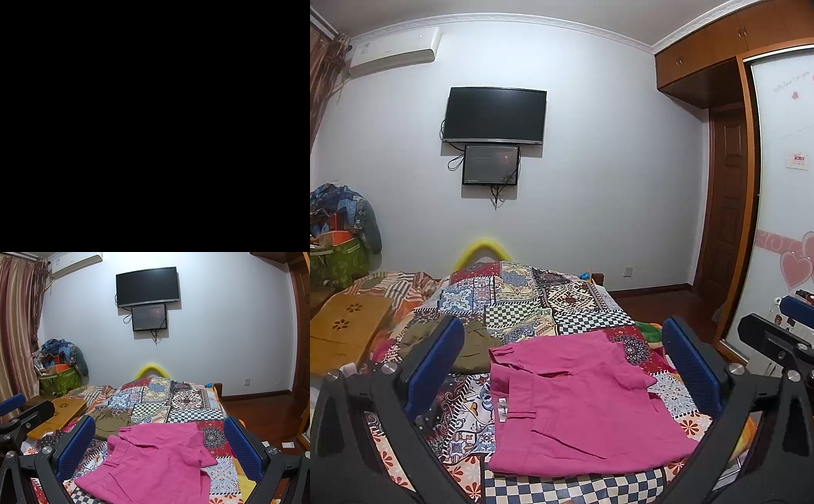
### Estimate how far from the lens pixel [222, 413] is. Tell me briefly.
Maybe 66.7 centimeters.

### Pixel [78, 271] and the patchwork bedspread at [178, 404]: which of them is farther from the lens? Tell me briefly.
Pixel [78, 271] is the farther one.

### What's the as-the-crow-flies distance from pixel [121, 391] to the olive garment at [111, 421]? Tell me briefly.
About 35.7 centimeters apart.

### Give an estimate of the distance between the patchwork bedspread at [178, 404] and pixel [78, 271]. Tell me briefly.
Just about 215.0 centimeters.

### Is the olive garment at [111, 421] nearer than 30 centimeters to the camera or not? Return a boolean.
false

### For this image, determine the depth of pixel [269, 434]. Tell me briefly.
Roughly 108.7 centimeters.

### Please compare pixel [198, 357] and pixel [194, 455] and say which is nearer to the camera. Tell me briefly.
Pixel [194, 455] is the nearer one.

